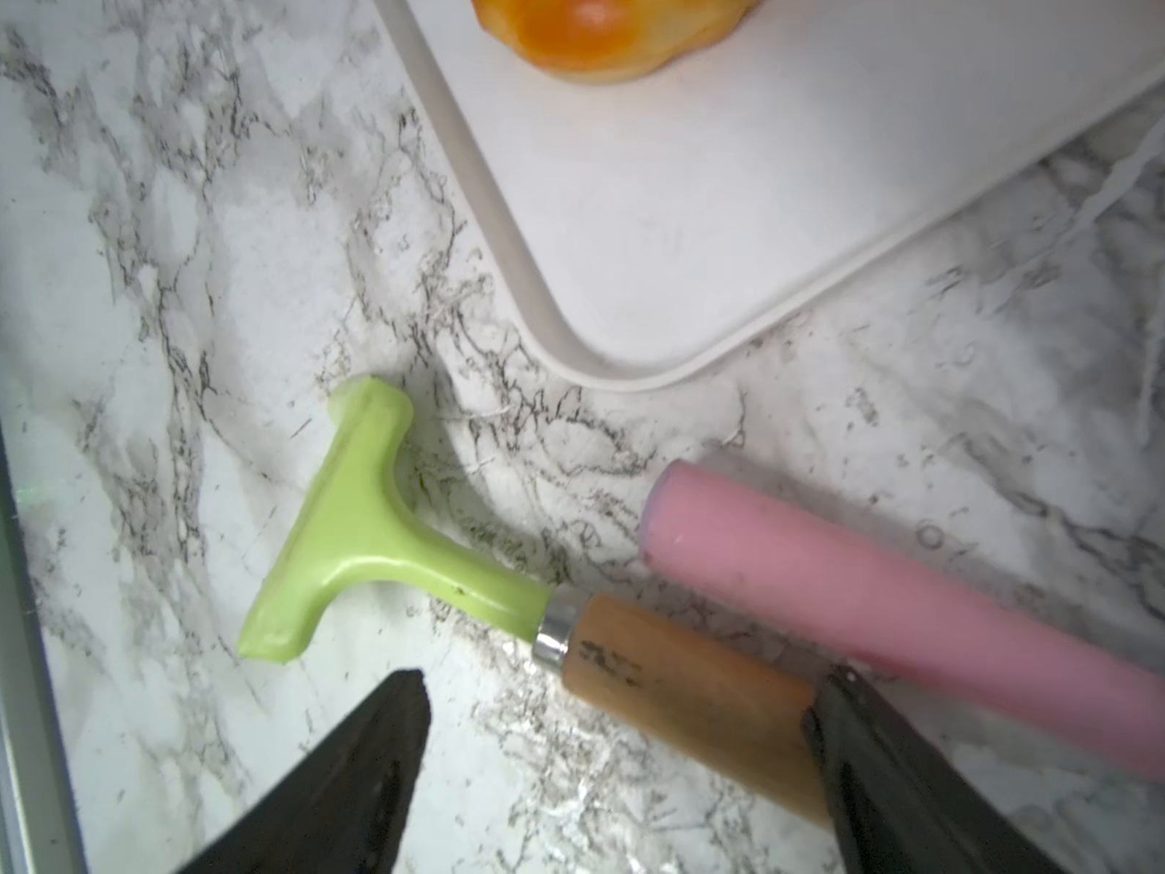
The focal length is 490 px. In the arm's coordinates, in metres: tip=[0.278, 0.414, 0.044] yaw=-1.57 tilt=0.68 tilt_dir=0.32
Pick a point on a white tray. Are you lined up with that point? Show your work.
White tray: pixel (695, 227)
Going straight down, the gripper lands at: (631, 688)
Error right in the image ≈ 0.013 m
Error up in the image ≈ 0.107 m
Image right, in the arm's axes = (cos(yaw), sin(yaw)) = (cos(-1.57), sin(-1.57)) = (0.001, -1.000)
Image up, in the arm's axes = (-sin(yaw), cos(yaw)) = (1.000, 0.001)
Move = error right · image right + error up · image up = 0.013 · (0.001, -1.000) + 0.107 · (1.000, 0.001) = (0.107, -0.013) m
Target = tip + move = (0.278, 0.414) + (0.107, -0.013) = (0.385, 0.401) m
Distance to move = √(0.107² + (-0.013)²) = 0.108 m
Lined up (within 0.02 m)? 0.108 ≥ 0.02, so no
